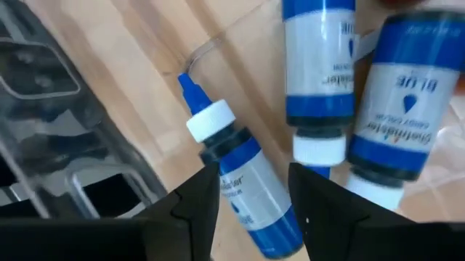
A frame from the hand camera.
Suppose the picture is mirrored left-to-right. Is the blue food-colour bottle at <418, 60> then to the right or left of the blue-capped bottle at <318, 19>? left
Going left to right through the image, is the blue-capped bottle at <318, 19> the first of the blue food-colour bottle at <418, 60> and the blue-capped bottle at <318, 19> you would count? yes
